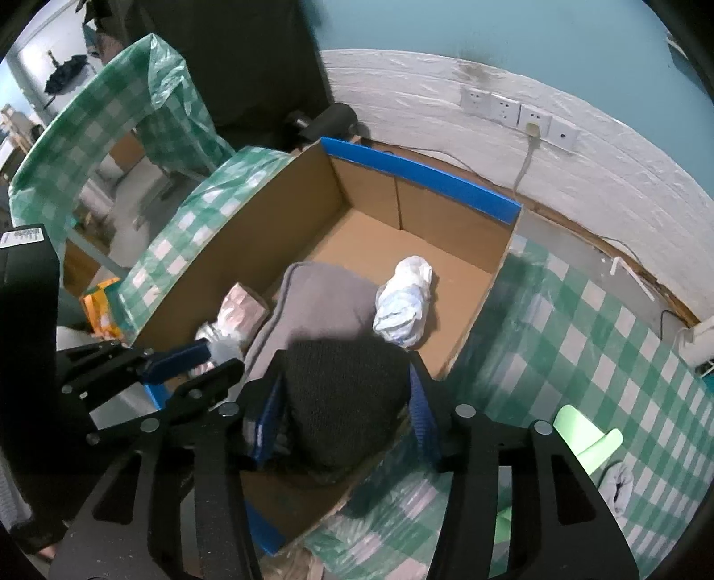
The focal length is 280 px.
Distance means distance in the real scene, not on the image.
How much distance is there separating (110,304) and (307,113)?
3.147ft

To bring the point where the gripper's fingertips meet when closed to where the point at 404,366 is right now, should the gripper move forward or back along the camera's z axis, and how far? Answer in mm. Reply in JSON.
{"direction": "back", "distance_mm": 25}

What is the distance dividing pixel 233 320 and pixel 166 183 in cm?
158.8

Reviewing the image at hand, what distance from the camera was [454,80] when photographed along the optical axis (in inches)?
21.69

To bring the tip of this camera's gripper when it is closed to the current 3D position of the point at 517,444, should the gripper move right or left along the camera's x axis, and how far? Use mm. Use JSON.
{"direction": "right", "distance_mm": 50}

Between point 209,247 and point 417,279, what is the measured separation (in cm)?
20.0

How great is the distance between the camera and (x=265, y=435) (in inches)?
2.75

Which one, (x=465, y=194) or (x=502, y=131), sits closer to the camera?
(x=465, y=194)

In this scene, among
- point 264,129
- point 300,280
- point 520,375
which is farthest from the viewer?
point 264,129

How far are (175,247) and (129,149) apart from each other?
2444 millimetres

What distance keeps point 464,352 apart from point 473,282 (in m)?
0.08

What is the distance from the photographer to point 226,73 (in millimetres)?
533

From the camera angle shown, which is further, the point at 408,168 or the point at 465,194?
the point at 408,168

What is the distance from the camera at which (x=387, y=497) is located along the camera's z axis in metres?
0.19

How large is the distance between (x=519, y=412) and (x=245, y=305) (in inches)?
11.42

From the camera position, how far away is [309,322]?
255mm

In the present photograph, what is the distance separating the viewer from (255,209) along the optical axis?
0.27 meters

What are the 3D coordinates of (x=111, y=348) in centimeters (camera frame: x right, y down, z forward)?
(-14.3, 3.7, 12.0)

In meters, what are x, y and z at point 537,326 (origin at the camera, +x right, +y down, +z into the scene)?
(0.191, 0.038, 0.223)

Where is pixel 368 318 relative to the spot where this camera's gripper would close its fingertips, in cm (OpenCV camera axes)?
(2.2, -0.8, 13.6)

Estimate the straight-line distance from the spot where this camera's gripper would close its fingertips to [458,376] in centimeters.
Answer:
15.7

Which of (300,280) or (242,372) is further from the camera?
(300,280)

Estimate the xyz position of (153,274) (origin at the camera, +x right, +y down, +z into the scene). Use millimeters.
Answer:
(-344, -25, 408)

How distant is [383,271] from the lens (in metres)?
0.31

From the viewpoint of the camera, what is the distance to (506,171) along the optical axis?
696mm

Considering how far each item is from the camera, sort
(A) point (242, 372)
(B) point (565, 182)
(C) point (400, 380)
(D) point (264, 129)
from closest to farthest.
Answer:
(C) point (400, 380) < (A) point (242, 372) < (B) point (565, 182) < (D) point (264, 129)

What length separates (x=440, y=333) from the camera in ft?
0.86
